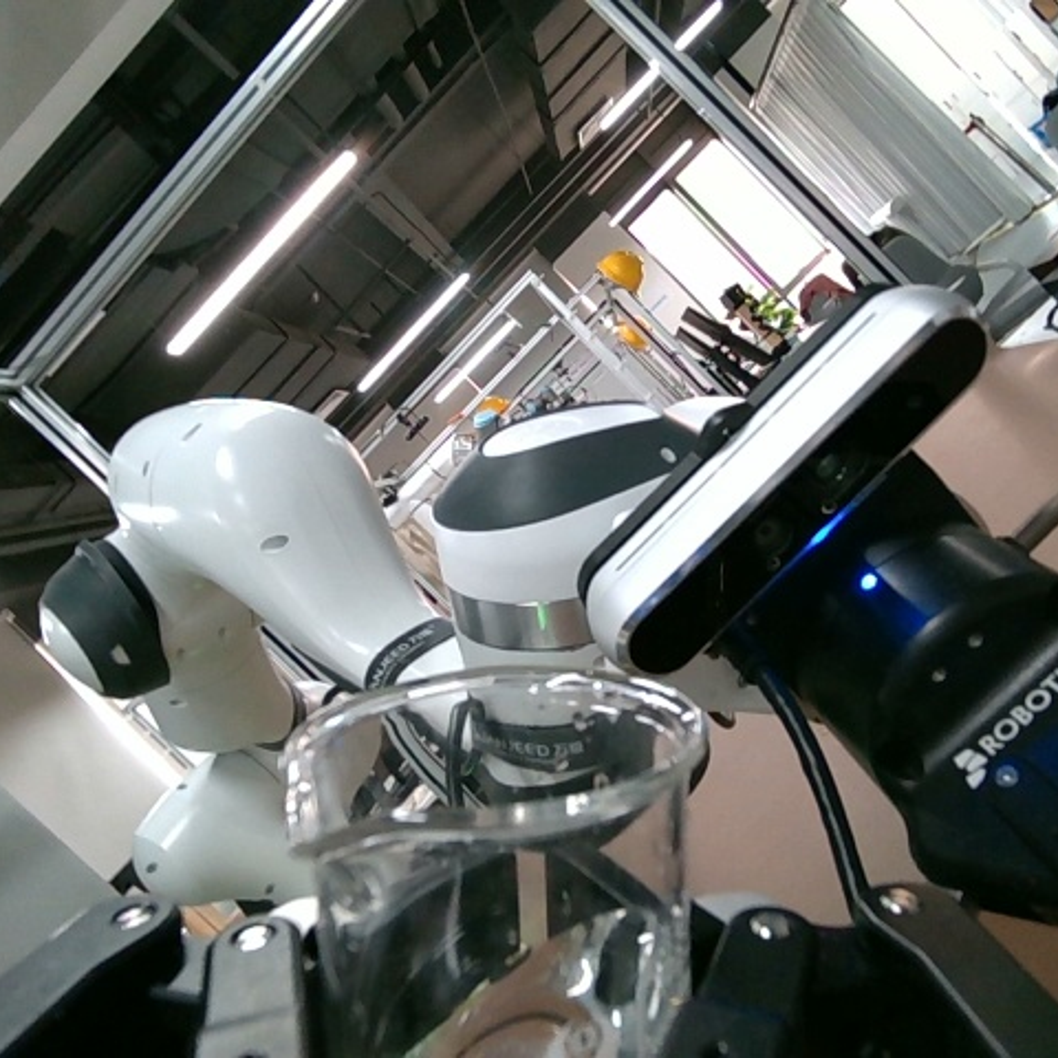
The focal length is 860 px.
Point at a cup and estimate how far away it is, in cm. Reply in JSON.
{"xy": [505, 909], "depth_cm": 9.6}
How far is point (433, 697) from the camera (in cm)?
13.8
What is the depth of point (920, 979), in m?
0.092
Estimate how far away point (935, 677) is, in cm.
19.2
